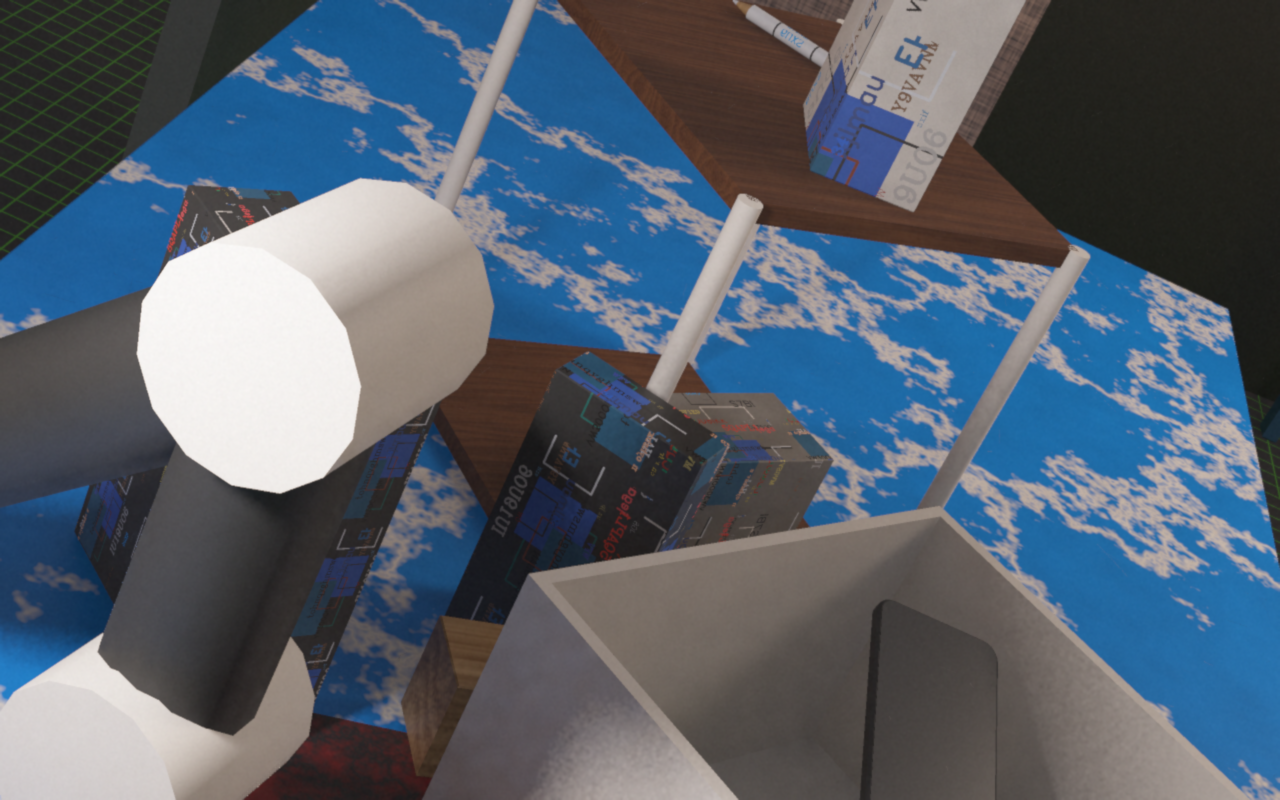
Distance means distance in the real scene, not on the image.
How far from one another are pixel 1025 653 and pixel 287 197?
1.476 ft

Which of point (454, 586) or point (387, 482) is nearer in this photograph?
point (387, 482)

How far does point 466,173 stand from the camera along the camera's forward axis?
130.5 cm

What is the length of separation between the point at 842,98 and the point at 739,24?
0.198 m

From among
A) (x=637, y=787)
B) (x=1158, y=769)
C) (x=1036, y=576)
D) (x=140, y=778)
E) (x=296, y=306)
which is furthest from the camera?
(x=1036, y=576)

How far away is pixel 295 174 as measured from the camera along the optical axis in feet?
5.000

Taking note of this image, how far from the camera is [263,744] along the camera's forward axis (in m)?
0.778

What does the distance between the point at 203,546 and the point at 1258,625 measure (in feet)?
3.435

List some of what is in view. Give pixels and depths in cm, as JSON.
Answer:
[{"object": "box", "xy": [589, 486], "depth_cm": 107.7}]

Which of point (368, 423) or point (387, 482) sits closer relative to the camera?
point (368, 423)

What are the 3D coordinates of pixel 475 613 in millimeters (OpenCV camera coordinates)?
(-92, 119, 1136)

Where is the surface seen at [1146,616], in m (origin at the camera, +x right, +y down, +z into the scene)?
(0.369, 0.158, 1.479)

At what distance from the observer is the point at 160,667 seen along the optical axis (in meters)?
0.730

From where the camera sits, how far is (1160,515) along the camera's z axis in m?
1.630

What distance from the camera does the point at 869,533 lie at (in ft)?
3.505

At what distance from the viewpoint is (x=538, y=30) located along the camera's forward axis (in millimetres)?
1980

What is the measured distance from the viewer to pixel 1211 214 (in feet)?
13.464

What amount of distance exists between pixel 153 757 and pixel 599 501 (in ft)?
1.279
